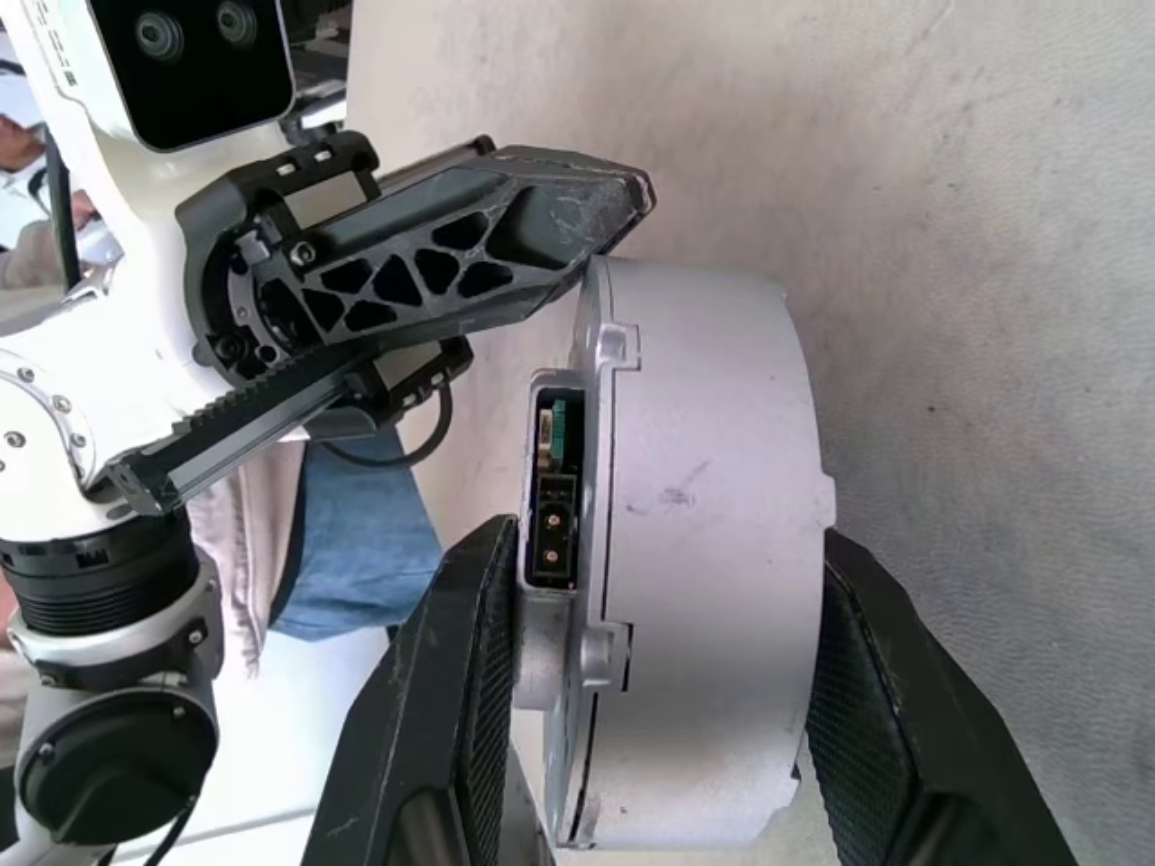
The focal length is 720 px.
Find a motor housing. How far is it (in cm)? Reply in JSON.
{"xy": [695, 560], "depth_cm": 7.4}
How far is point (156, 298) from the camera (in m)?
0.141
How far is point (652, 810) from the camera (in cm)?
8.0
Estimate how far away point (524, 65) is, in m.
0.244
